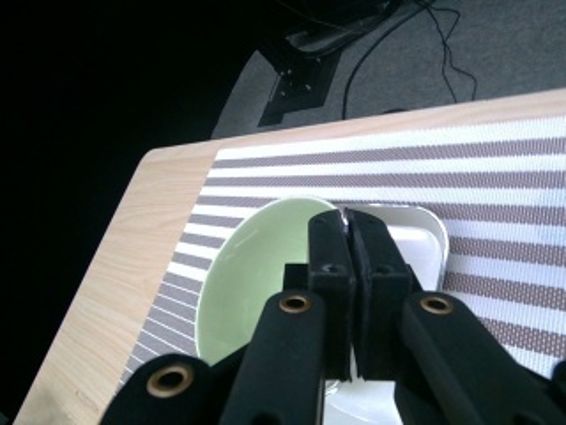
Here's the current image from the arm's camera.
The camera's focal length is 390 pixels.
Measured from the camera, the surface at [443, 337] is 60 mm away.
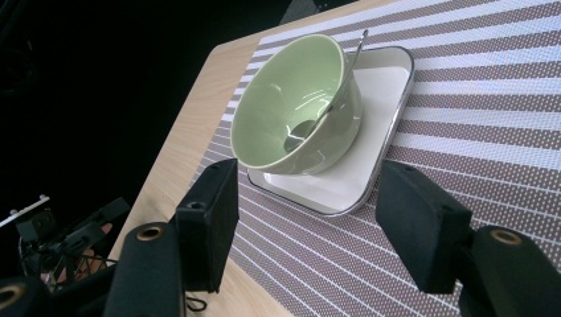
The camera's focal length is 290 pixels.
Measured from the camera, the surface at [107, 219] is 454 mm away.
